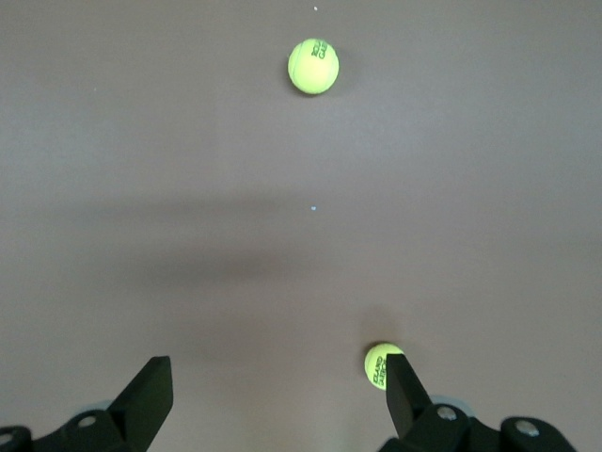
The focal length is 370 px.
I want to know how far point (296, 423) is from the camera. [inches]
around 24.9 inches
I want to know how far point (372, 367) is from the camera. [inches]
around 22.0 inches
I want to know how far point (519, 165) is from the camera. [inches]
around 21.5 inches
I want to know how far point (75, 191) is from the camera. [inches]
around 21.8 inches
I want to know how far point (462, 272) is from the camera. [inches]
around 22.8 inches
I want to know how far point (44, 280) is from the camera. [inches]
around 22.8 inches
